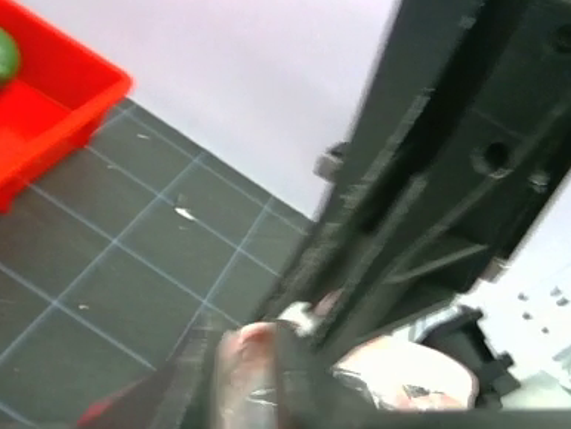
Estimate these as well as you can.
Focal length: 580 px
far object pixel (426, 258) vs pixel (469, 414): Pixel (426, 258).
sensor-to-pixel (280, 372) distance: 4.0 in.
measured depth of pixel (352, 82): 29.6 in.
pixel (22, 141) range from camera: 23.6 in.
